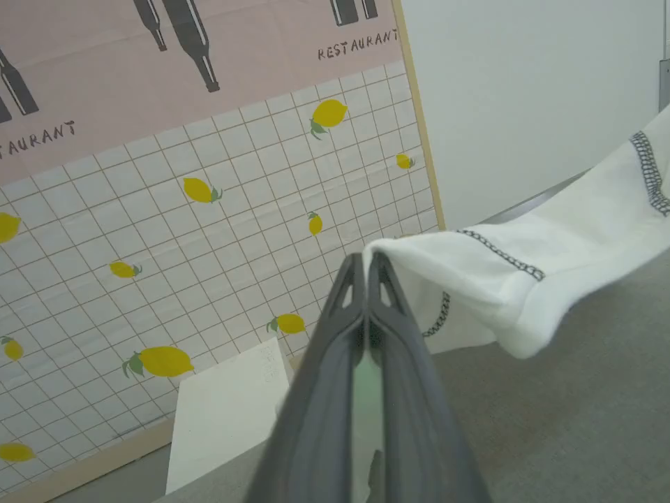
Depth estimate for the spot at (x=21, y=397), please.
0.669 m

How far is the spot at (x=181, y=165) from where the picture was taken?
0.619 m

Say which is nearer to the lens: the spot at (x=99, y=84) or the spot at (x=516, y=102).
the spot at (x=99, y=84)

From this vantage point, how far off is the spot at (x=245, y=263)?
0.719 m

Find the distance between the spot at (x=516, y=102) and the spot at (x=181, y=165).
0.927 m

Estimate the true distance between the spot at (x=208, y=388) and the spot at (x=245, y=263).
0.267 m

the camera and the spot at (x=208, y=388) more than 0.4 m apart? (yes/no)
yes

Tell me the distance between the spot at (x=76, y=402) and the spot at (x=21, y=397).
0.093 m

